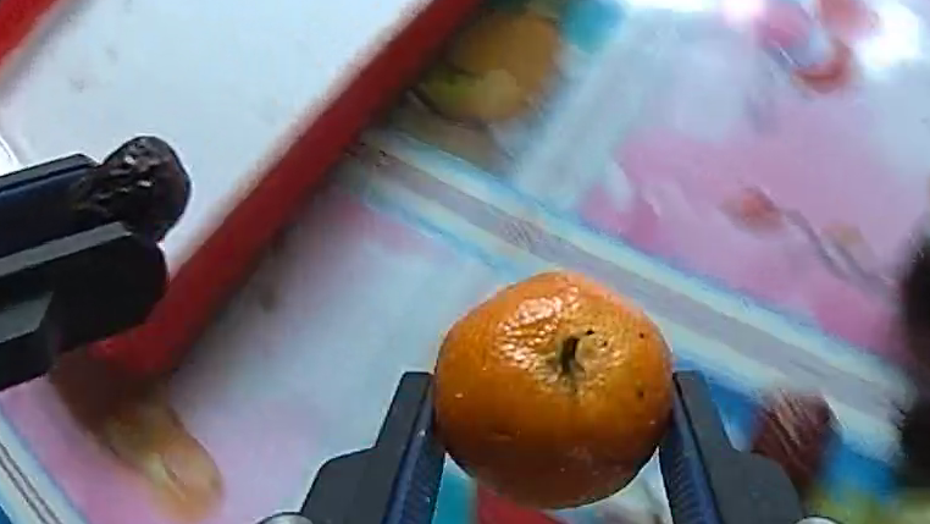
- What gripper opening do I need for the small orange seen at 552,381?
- The true width of the small orange seen at 552,381 is 35 millimeters.
